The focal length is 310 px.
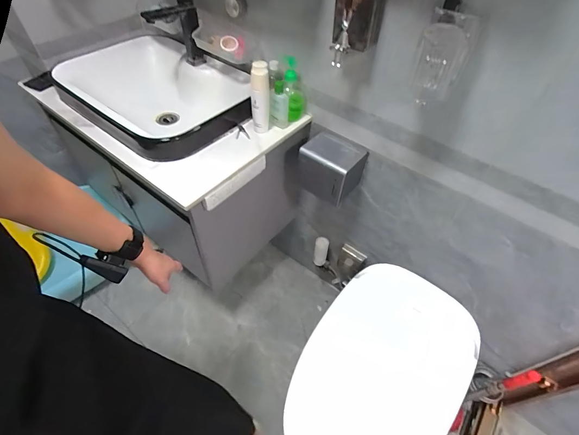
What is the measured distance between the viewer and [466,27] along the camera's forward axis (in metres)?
0.52

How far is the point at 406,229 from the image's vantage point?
0.99 metres

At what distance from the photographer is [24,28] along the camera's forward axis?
3.115 feet

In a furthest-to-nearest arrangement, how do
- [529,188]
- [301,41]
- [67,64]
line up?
[67,64] → [301,41] → [529,188]

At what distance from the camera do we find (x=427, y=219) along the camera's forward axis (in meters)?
0.92

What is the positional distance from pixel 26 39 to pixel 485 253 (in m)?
1.52

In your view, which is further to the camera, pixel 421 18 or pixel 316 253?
pixel 316 253

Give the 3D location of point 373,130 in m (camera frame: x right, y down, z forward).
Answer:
(0.225, -0.234, 0.838)

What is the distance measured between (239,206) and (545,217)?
77.2 cm

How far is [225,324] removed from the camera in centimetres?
132.2

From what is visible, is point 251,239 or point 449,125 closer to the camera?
point 449,125

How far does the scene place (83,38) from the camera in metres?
1.03

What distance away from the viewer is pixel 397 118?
762 mm

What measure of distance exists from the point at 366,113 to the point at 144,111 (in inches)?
30.18

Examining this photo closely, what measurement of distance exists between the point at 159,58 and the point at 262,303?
104.0 cm

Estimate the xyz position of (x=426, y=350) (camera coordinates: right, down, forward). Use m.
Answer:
(0.368, 0.358, 0.842)

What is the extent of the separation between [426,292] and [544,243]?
1.001ft

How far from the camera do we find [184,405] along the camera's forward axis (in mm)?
653

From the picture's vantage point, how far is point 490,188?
0.73m

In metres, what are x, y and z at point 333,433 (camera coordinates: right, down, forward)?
(0.109, 0.539, 0.781)

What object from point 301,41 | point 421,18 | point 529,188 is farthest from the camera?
point 301,41

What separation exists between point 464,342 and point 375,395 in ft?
0.89

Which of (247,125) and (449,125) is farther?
(247,125)
